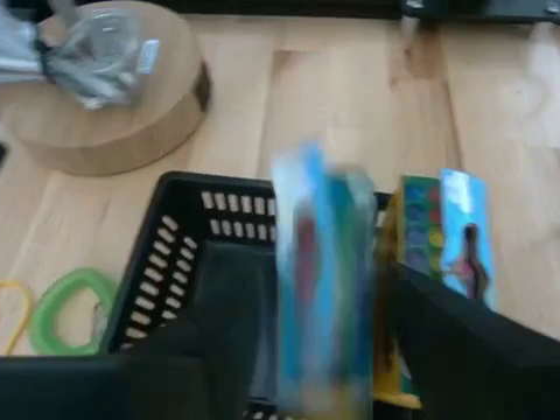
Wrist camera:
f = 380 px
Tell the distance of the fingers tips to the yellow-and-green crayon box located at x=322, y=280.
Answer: 0.2 in.
